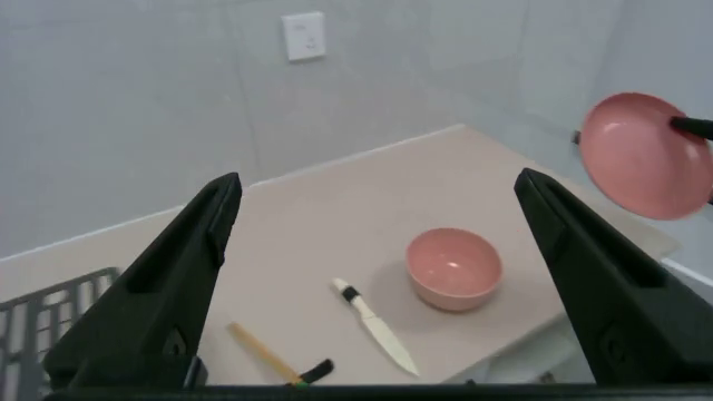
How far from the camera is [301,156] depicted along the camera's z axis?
917mm

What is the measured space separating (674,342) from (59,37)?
803 millimetres

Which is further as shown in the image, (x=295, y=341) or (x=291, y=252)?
(x=291, y=252)

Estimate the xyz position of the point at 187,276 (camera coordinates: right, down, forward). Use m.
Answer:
(-0.040, 0.017, 0.087)

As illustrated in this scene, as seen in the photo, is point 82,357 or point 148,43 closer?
point 82,357

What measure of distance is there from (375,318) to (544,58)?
100.9cm

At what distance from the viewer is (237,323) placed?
577 mm

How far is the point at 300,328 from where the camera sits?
56.5cm

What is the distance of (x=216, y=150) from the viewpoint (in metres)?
0.807

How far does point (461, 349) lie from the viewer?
52.2 cm

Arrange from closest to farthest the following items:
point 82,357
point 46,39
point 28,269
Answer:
point 82,357
point 46,39
point 28,269

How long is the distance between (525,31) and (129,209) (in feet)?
3.679

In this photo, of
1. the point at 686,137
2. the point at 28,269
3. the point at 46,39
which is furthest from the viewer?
the point at 28,269

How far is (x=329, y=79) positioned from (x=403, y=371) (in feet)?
2.058

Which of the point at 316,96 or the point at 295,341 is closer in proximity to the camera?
the point at 295,341

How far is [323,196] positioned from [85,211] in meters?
0.495

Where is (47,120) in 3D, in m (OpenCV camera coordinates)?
(-0.543, -0.147, 0.638)

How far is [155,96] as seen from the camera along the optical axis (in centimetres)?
69.5

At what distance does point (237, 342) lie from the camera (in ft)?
1.799

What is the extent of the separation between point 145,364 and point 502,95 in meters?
1.229

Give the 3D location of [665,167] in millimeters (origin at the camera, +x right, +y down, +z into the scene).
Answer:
(416, -49, 486)

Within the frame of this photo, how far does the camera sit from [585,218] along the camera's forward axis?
0.328ft

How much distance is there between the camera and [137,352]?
66 millimetres
